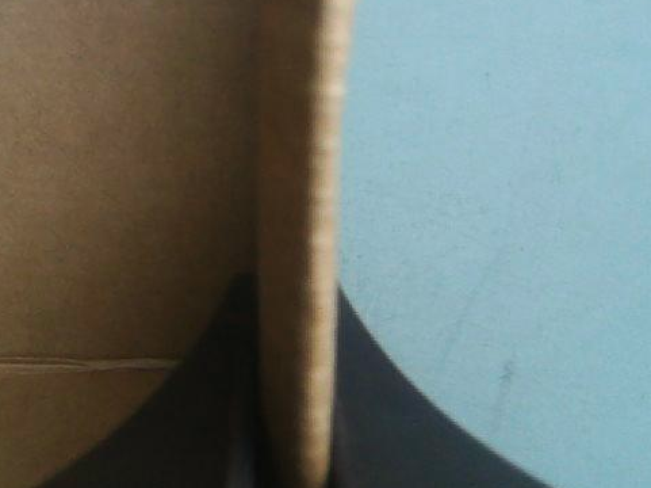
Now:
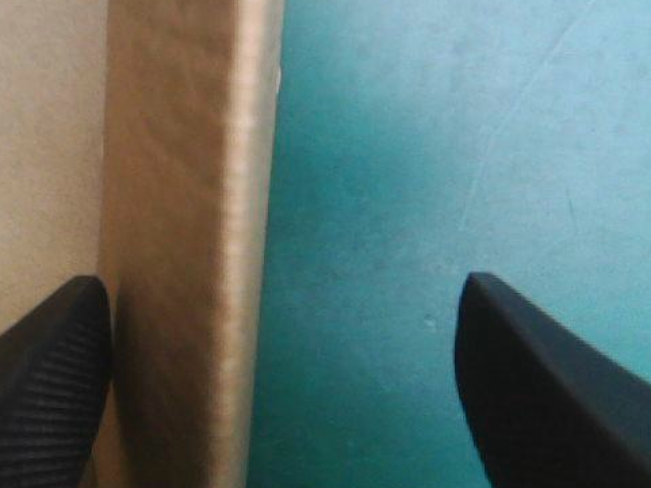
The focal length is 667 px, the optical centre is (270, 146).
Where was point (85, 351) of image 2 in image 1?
on the gripper
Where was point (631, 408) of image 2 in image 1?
on the gripper
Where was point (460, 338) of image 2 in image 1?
on the gripper
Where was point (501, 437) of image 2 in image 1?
on the gripper
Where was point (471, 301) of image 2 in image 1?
on the gripper
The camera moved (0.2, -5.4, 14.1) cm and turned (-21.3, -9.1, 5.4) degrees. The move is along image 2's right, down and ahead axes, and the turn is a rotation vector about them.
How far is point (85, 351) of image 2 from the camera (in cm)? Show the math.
Match in image 1: it moves with the camera, so can't triangulate
Depth ≈ 10.7 cm
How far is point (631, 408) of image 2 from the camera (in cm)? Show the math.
Match in image 1: it moves with the camera, so can't triangulate
Depth ≈ 7.7 cm
